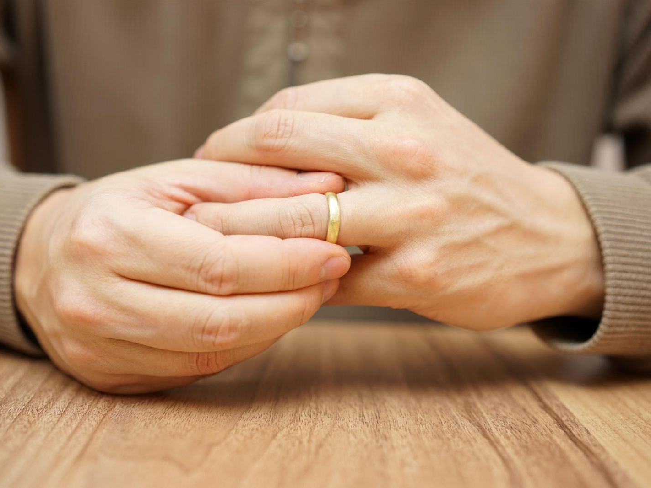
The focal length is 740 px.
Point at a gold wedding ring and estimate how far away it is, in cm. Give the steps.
Location: (333, 217)
Opposite edges: (332, 191), (333, 243)
Span in the image = √((333 - 332)² + (243 - 191)²) = 52 px
Actual span ≈ 2.0 cm
Depth = focal length · actual span / span in the image = 740 · 2.0 / 52 = 28.5 cm
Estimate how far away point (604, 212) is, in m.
0.33
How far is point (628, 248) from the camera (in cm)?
32.3
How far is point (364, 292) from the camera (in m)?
0.31
